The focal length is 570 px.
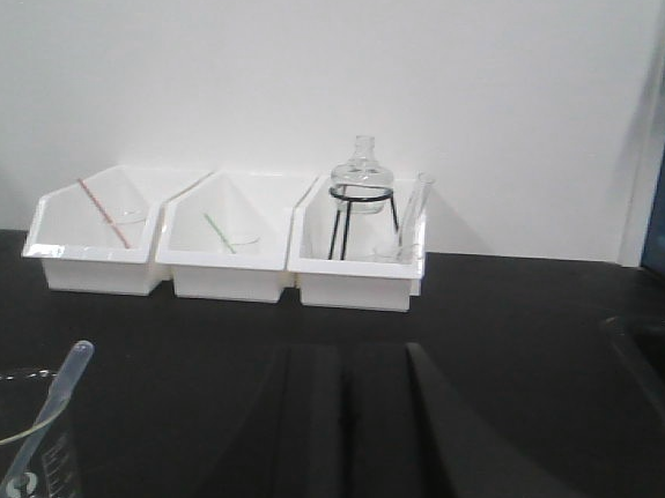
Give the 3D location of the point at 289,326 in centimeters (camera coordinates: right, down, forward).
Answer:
(-4.7, 8.6, 63.4)

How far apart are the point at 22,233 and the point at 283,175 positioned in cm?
43.6

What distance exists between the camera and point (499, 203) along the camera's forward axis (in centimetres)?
82.1

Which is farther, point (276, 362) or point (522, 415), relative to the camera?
point (522, 415)

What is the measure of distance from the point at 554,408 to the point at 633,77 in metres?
0.479

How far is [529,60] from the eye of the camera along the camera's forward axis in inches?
29.36

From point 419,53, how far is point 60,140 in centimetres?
55.0

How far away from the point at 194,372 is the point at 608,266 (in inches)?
23.45

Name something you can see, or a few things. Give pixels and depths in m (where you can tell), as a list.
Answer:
- whitish dropper (45, 416): 0.336 m
- clear glass beaker (17, 461)

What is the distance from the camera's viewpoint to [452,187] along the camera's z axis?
0.822 meters

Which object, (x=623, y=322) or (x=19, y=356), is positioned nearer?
(x=19, y=356)

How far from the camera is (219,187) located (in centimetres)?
83.0

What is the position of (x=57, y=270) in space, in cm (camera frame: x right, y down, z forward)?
(-33.3, 2.6, 70.6)

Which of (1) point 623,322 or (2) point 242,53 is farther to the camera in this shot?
(2) point 242,53

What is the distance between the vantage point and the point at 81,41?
818 mm

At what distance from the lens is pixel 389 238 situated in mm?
719

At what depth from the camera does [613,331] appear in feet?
2.067

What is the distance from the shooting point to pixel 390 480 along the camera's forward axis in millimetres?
81
